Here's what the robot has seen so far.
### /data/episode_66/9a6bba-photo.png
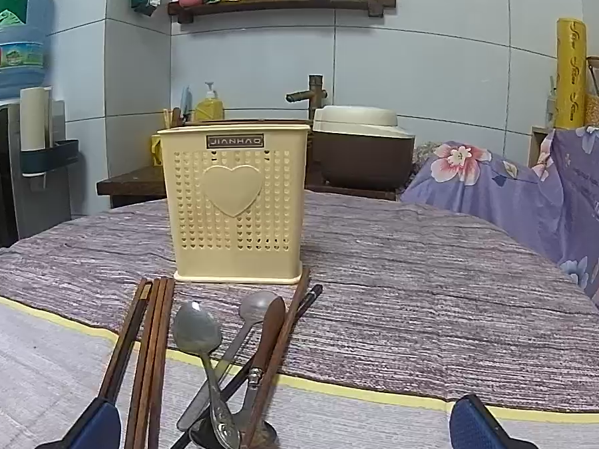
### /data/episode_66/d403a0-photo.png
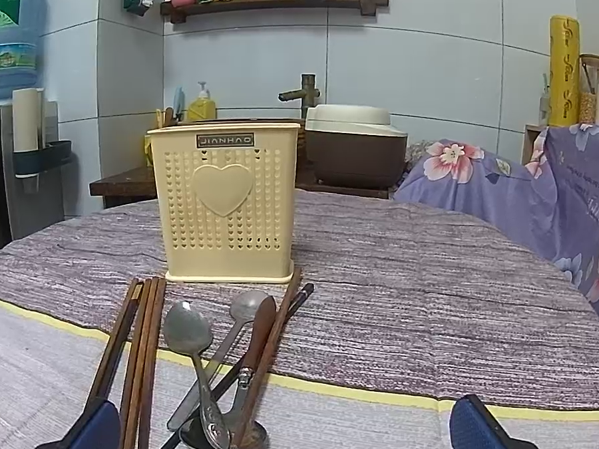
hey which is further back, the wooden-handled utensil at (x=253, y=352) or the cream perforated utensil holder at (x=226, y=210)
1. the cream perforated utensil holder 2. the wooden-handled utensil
1
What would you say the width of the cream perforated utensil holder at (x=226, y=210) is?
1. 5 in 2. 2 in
1
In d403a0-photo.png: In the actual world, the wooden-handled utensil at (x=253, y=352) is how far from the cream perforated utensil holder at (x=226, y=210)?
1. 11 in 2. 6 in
2
